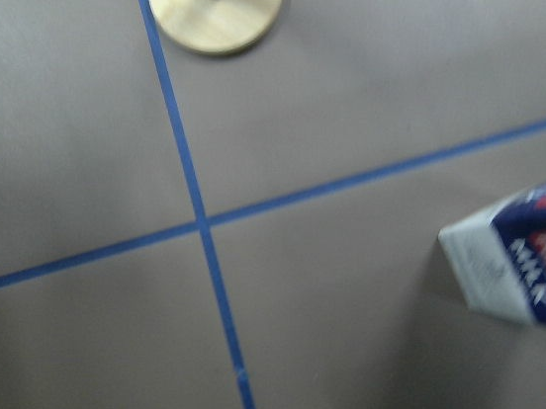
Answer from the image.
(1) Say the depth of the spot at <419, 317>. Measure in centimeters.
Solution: About 39.6 centimeters.
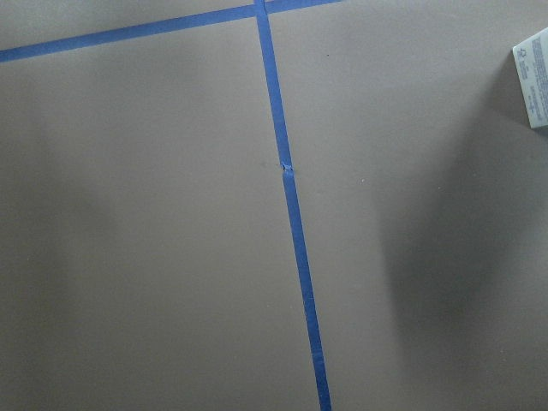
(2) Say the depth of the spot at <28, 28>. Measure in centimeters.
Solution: About 33.1 centimeters.
